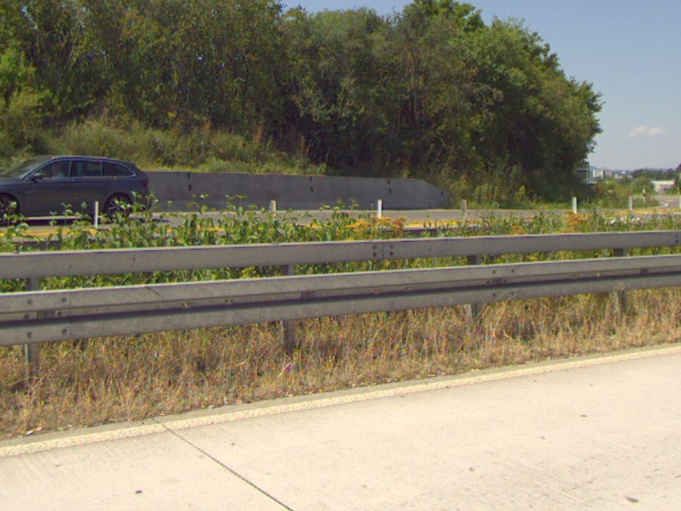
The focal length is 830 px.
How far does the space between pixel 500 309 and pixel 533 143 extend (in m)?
45.6

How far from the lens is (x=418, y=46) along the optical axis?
109 ft

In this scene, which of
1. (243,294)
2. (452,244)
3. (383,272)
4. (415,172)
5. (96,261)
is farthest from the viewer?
(415,172)

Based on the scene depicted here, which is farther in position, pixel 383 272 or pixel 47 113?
pixel 47 113

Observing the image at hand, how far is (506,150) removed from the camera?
4607 cm

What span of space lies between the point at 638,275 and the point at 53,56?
1983 cm

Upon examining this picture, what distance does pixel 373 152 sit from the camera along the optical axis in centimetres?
3227

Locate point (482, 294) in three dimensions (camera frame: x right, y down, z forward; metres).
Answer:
(1.21, 0.31, 7.51)

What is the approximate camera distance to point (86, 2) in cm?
2407

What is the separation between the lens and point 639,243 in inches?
391

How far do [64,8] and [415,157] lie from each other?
16.8 meters

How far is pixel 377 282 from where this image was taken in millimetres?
6779

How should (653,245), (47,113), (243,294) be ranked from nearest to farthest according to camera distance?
(243,294) < (653,245) < (47,113)

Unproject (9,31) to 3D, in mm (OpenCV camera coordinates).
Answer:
(-9487, -6129, 22650)

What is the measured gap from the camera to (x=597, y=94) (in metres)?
75.1

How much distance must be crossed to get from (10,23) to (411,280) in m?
19.7

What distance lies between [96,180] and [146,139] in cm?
617

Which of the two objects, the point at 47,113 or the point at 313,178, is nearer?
the point at 47,113

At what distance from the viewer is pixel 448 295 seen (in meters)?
7.10

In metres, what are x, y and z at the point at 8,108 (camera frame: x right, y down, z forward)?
(-8.76, -3.69, 21.01)

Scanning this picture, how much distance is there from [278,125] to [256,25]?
3.59m

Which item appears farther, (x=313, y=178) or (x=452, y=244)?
(x=313, y=178)

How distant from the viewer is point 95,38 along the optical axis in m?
25.4
